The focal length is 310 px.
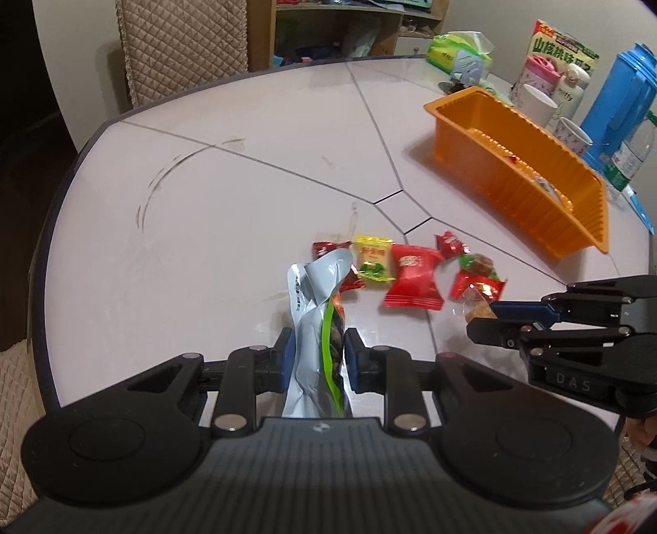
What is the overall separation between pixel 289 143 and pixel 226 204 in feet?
0.392

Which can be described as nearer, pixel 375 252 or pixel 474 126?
pixel 375 252

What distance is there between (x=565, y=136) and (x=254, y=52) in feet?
3.191

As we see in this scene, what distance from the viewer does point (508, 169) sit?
11.05 inches

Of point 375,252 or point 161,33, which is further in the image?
point 161,33

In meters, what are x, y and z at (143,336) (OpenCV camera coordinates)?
(-0.137, 0.060, 0.203)

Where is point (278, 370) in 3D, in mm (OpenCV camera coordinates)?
(-14, 37, 98)

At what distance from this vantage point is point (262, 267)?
25.0cm

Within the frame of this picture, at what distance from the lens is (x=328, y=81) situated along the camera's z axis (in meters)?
0.462

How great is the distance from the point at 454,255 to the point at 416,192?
95 millimetres

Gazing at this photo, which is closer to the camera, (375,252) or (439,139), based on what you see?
(375,252)

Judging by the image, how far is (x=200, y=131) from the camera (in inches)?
13.72

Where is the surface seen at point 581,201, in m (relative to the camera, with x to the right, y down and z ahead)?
(0.410, -0.090, 0.344)

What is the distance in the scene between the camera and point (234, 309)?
227 mm

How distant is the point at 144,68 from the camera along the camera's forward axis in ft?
2.356

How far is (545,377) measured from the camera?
0.369ft

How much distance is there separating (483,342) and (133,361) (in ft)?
0.832

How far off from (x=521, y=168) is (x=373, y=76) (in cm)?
31.6

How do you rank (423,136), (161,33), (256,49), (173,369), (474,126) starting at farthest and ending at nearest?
(256,49) > (161,33) > (474,126) > (423,136) > (173,369)

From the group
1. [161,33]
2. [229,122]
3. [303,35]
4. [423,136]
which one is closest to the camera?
[229,122]

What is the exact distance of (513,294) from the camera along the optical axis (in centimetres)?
26.3

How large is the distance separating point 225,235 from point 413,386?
22.5 cm

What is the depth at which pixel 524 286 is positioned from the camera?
0.270m
